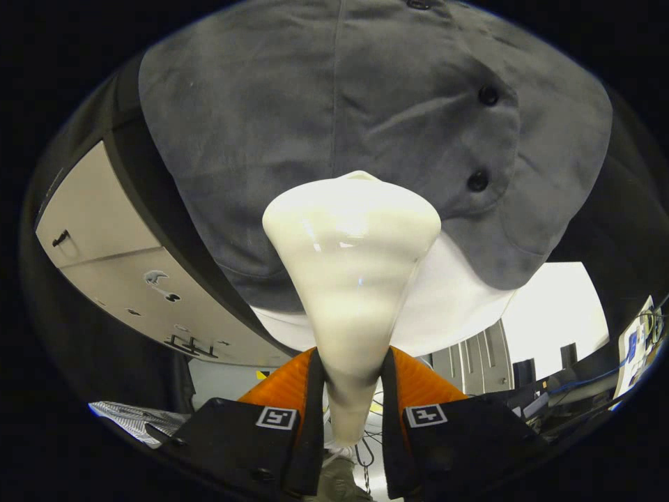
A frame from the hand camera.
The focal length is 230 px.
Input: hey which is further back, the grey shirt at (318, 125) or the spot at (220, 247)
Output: The spot at (220, 247) is farther.
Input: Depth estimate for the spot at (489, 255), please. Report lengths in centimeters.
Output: The depth is 18.3 centimeters.
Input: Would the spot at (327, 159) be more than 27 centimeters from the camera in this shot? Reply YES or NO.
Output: NO
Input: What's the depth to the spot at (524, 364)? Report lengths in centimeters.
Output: Approximately 33.4 centimeters.
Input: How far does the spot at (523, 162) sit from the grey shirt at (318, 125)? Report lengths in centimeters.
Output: My estimate is 15.7 centimeters.
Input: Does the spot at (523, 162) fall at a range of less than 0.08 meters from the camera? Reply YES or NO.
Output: NO
